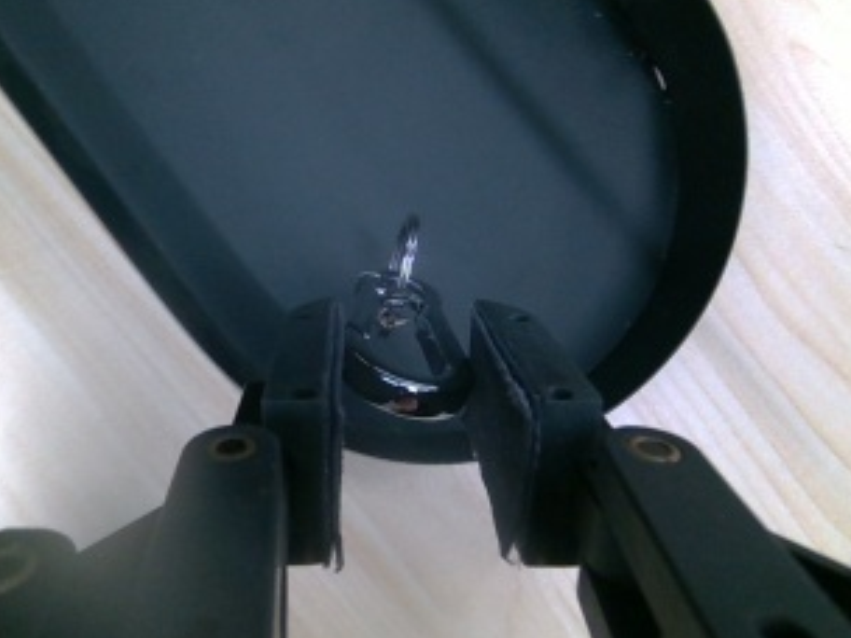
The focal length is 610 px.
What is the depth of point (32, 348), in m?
0.177
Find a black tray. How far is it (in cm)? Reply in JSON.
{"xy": [258, 113], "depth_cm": 17.7}
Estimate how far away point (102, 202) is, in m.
0.177
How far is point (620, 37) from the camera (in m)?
0.178
